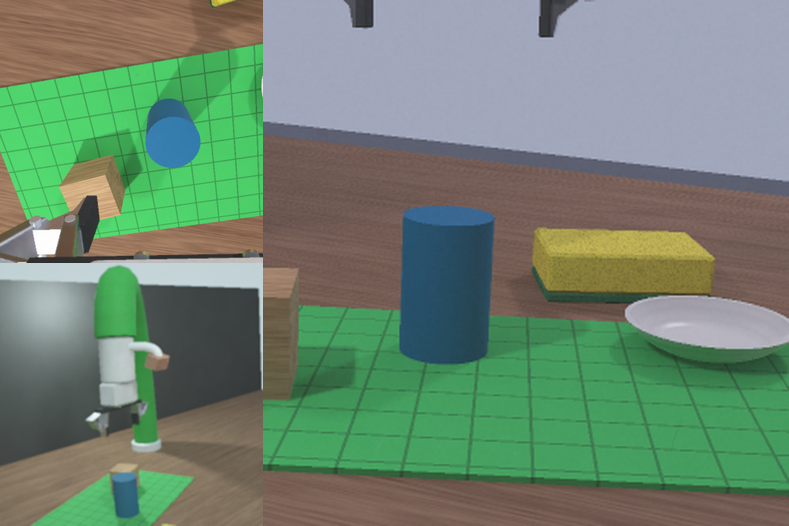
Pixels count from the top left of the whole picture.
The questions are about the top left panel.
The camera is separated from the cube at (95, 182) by 26.2 centimeters.
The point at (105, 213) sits 27.4 centimeters from the camera.
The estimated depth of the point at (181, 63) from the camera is 26.4 centimeters.
